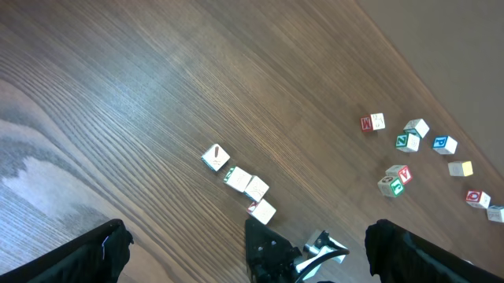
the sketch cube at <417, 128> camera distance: 0.517 m
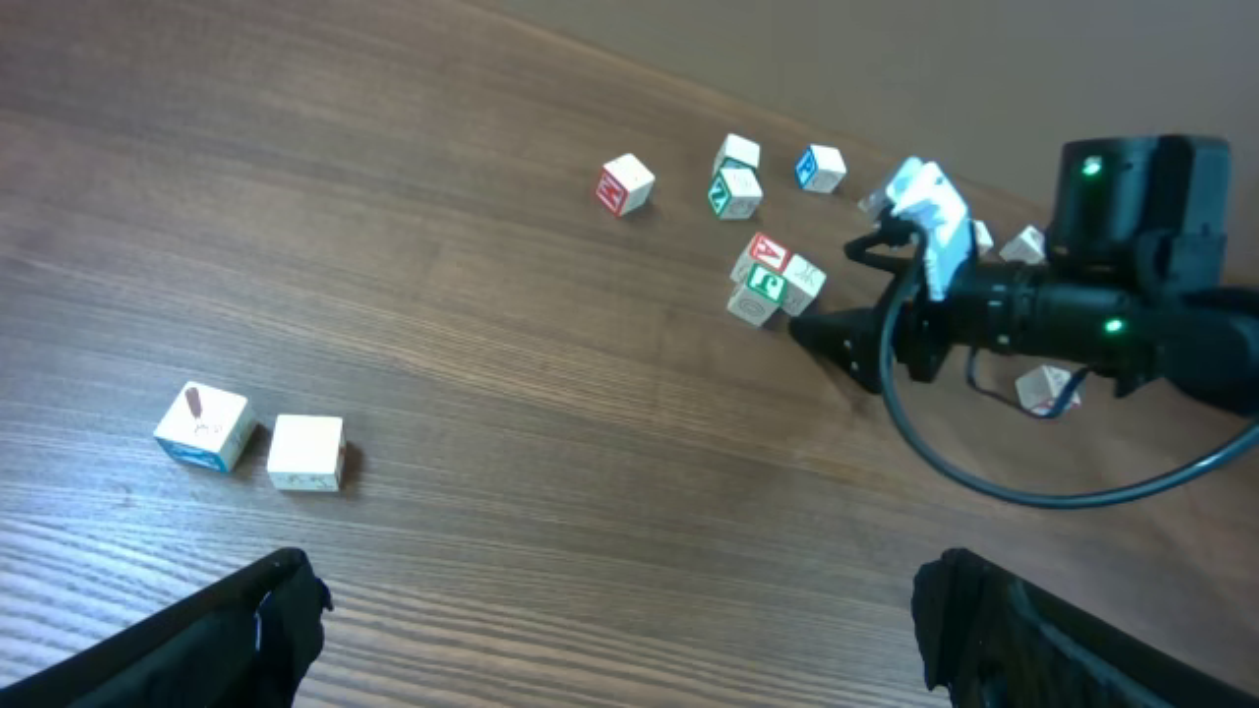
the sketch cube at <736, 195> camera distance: 0.505 m
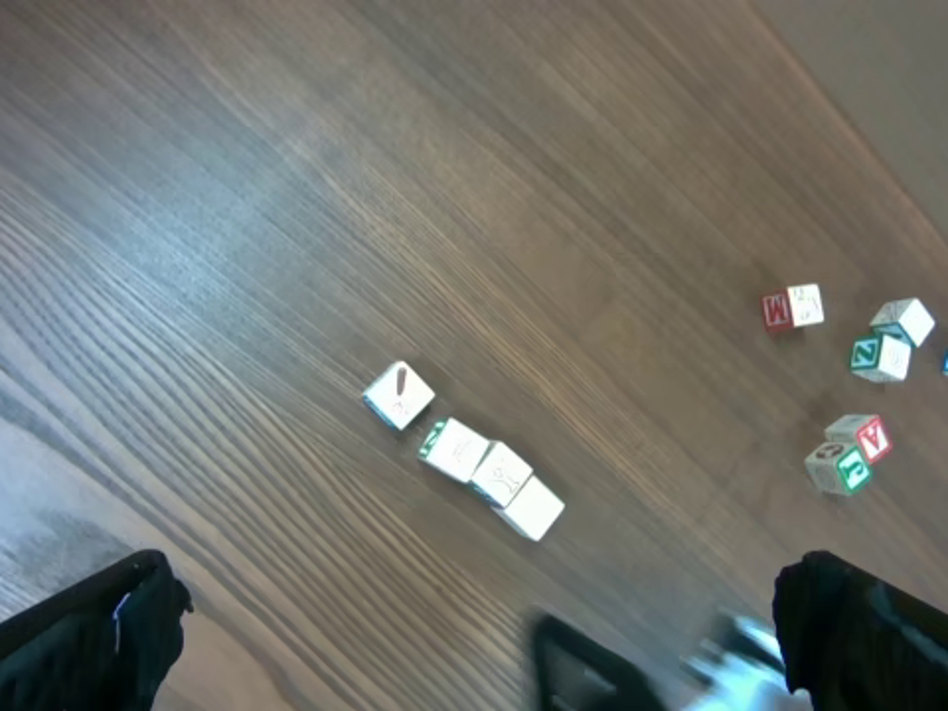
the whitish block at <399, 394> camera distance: 0.382 m
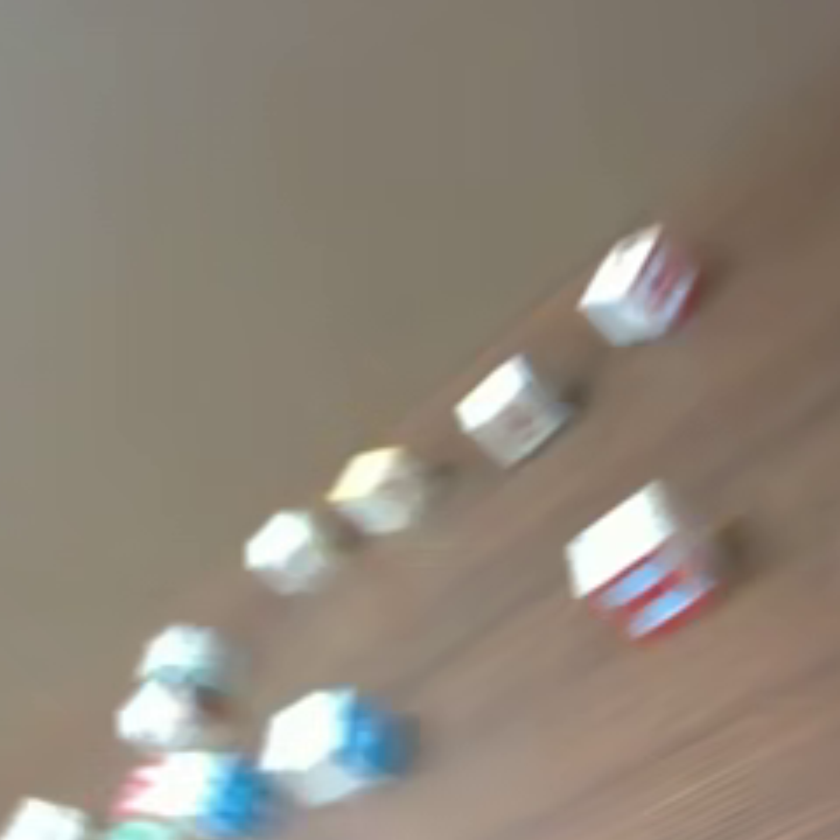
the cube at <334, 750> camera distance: 0.431 m
